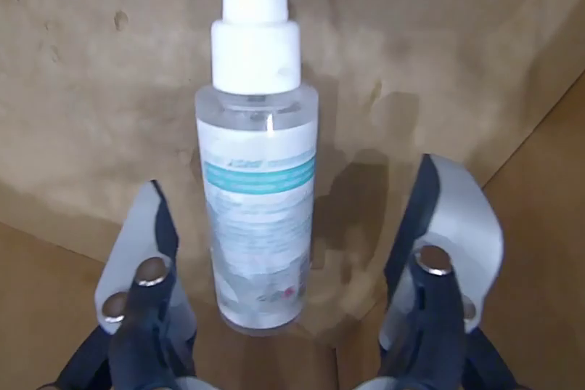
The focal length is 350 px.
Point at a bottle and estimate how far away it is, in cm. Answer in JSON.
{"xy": [256, 116], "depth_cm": 9.9}
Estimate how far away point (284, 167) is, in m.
0.102
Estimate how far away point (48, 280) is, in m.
0.162
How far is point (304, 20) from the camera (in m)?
0.123
